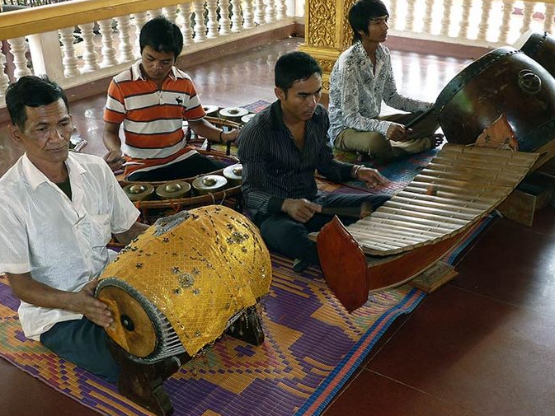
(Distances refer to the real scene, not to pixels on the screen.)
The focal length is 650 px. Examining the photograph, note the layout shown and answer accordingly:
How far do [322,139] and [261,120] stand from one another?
0.38 metres

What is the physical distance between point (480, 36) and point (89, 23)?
405 cm

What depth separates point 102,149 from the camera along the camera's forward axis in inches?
190

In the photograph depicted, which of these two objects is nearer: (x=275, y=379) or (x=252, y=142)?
(x=275, y=379)

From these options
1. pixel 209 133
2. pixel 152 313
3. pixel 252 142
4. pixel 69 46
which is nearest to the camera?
pixel 152 313

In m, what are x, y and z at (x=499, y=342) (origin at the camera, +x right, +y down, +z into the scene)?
(0.93, 0.56, 2.70)

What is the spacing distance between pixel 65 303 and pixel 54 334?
34 cm

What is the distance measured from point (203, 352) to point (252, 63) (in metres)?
4.89

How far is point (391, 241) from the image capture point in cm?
257

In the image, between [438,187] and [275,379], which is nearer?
[275,379]

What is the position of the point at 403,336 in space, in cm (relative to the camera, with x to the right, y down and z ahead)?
(53, 54, 275)

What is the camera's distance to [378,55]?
4.32m

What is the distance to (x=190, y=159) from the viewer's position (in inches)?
145

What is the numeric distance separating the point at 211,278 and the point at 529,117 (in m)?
1.96

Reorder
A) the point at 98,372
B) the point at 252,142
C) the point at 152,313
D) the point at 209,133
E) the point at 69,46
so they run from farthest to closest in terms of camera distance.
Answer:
1. the point at 69,46
2. the point at 209,133
3. the point at 252,142
4. the point at 98,372
5. the point at 152,313

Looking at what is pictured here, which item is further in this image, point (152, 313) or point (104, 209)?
point (104, 209)

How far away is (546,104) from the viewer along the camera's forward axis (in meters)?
3.24

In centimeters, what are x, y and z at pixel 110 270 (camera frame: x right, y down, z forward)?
(-54, 20, 211)

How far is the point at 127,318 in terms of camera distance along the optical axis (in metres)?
2.12

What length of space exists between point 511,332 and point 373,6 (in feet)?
7.21

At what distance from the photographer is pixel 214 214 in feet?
7.52

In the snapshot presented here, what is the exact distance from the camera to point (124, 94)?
3.44 metres

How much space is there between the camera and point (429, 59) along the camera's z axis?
7077 mm
